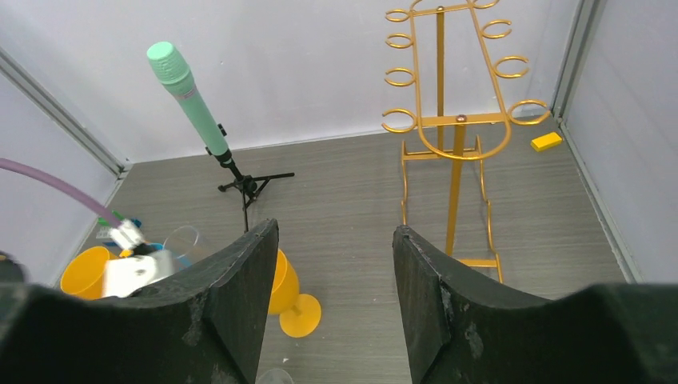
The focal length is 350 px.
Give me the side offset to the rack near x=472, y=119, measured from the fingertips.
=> right 12.3 cm
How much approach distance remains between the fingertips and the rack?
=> about 17.2 cm
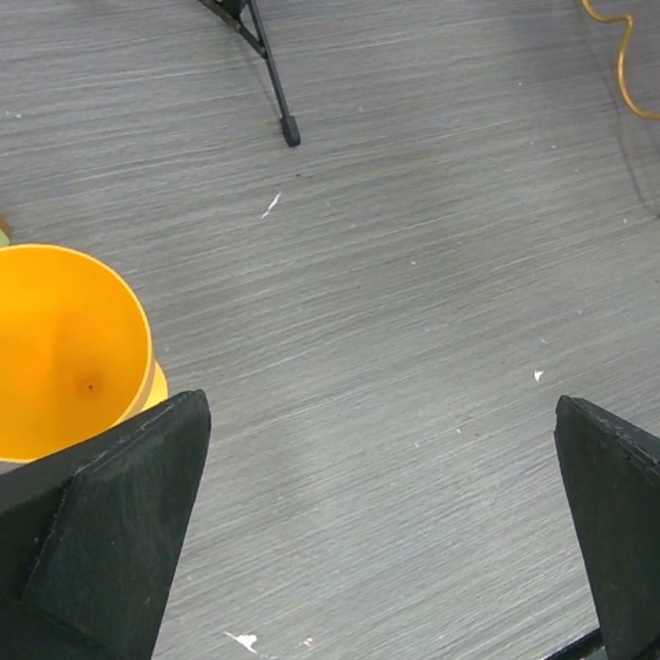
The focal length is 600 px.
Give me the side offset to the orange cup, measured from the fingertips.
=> left 17.6 cm
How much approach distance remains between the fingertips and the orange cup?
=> about 9.4 cm
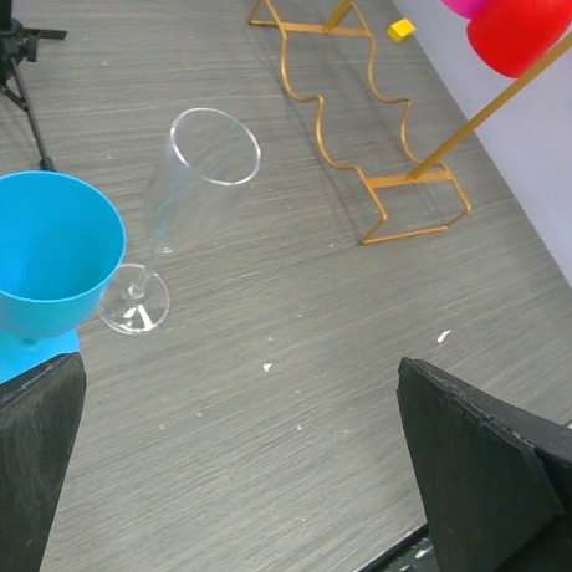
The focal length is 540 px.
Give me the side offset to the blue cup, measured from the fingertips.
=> left 12.9 cm
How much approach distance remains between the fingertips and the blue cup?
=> about 17.0 cm
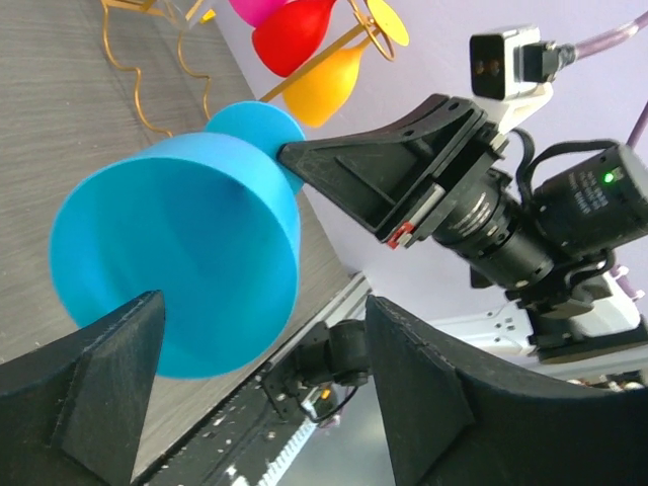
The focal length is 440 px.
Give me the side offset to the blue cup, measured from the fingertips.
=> left 4.0 cm
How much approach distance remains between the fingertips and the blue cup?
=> about 5.7 cm
